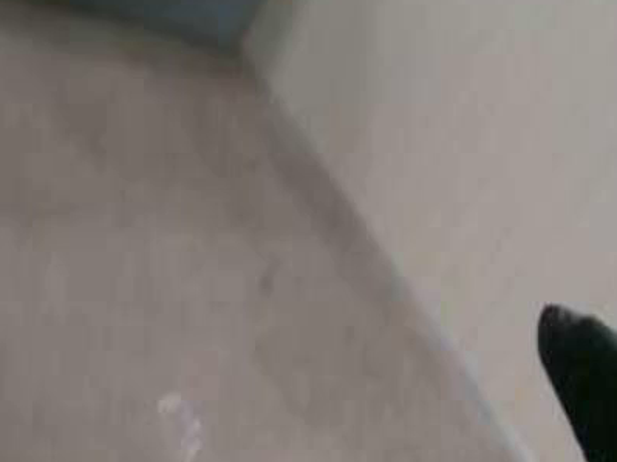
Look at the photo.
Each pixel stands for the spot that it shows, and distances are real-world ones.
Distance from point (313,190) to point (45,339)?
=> Roughly 43.8 cm
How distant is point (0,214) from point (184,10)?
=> Roughly 45.9 cm
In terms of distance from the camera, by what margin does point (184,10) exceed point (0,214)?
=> Roughly 41.5 cm
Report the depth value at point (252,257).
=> Roughly 67.5 cm
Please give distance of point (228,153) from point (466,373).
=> Roughly 30.6 cm
